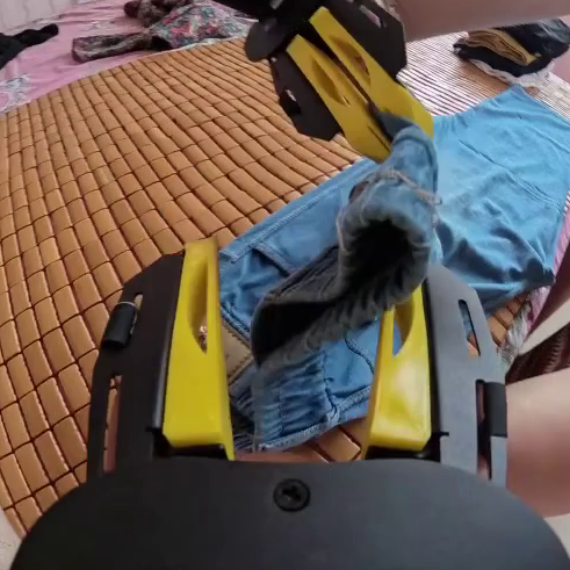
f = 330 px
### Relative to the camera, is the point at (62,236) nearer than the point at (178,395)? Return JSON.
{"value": false}

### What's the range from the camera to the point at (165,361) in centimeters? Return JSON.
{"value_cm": 7.9}

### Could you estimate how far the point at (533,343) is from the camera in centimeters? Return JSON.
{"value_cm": 68.2}

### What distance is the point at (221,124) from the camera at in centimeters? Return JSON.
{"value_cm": 42.1}

